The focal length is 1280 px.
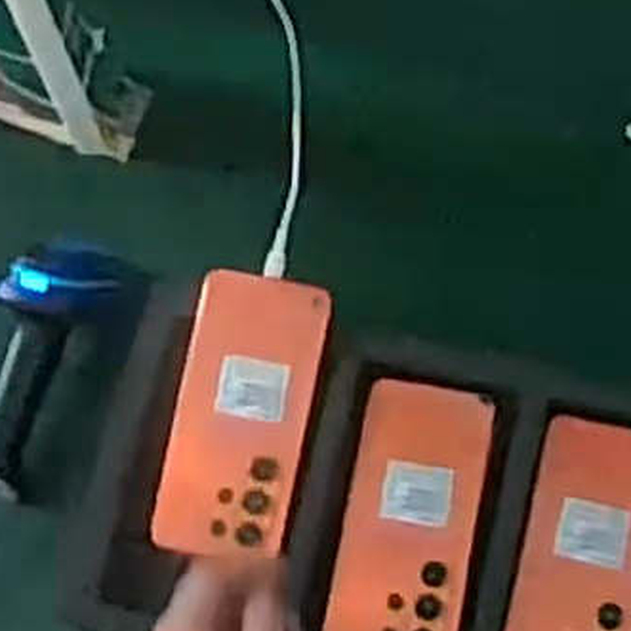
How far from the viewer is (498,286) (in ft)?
2.495

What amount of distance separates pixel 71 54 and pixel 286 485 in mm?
305

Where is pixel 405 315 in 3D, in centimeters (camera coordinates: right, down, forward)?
(5.4, 0.0, 77.3)

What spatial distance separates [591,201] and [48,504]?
1.220 ft

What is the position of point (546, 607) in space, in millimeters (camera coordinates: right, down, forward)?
(134, 169, 725)

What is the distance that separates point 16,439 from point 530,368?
315 millimetres

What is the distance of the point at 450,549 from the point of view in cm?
74.2

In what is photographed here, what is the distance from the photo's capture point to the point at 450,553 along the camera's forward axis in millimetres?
741

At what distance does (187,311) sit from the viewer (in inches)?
30.90

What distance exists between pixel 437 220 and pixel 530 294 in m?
0.071

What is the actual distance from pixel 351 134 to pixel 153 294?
0.502 feet

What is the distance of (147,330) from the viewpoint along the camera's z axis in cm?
78.6

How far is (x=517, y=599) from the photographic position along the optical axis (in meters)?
0.729

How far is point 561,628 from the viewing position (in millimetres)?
718

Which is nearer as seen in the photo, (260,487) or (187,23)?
(260,487)

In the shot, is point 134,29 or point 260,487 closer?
point 260,487

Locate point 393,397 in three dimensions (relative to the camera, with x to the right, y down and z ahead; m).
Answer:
(0.047, 0.049, 0.770)

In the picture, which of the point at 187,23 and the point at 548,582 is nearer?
the point at 548,582

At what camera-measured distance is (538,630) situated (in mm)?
720

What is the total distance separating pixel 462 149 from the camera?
2.483 feet

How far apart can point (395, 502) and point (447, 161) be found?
20.3 centimetres
